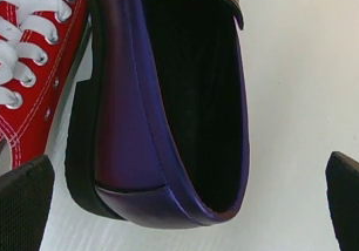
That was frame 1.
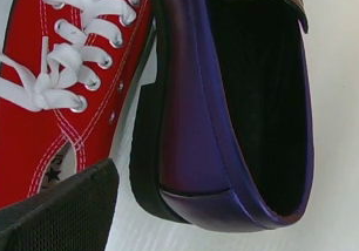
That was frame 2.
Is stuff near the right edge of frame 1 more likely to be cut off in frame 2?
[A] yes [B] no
A
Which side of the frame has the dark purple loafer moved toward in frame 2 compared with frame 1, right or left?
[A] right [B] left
A
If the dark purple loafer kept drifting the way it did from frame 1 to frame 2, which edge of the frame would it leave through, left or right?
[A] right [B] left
A
